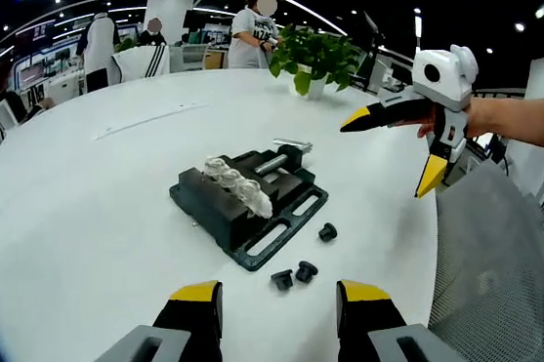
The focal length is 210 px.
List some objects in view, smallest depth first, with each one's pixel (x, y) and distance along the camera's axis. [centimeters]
- white plastic part: [249, 191]; 17.7 cm
- white plastic part: [229, 179]; 18.3 cm
- white plastic part: [214, 168]; 18.9 cm
- black bench vise: [291, 189]; 23.1 cm
- green potted plant: [314, 60]; 61.6 cm
- gray mesh chair: [193, 56]; 253.3 cm

